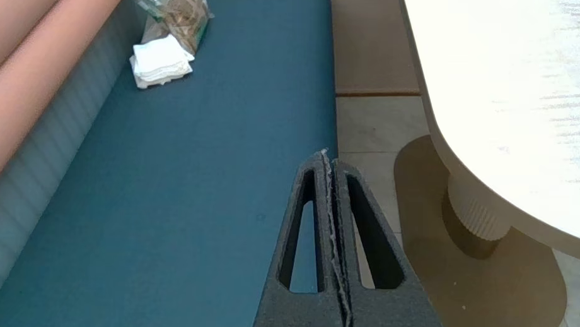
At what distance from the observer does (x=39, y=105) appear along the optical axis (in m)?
0.683

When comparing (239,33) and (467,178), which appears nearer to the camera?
(467,178)

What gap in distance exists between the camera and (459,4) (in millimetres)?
526

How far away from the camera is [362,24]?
58.78 inches

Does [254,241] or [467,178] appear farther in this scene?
[254,241]

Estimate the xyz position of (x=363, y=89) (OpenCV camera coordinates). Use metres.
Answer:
(0.302, -0.299, 1.697)

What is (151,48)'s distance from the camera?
1008 millimetres

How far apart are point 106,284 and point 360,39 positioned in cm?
124.5

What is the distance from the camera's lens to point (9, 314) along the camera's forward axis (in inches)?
23.21

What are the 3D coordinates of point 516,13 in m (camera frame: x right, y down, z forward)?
(0.274, -0.180, 0.501)

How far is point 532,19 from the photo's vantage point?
1.616ft

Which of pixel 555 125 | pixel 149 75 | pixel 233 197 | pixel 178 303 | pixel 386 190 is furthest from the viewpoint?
pixel 386 190

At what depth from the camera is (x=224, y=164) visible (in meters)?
0.777

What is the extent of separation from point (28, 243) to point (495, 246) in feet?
3.485

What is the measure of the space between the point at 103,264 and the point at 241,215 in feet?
0.759

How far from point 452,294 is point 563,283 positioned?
0.959 feet

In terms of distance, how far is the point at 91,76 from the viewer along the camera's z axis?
0.904 metres

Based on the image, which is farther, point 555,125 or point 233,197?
point 233,197

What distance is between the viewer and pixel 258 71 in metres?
0.994

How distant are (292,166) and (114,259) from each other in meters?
0.342

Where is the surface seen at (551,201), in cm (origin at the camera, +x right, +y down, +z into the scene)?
(19.5, 2.9, 30.2)

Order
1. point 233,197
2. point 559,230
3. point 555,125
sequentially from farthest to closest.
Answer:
point 233,197 → point 555,125 → point 559,230

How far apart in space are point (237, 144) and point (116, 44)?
1.487ft
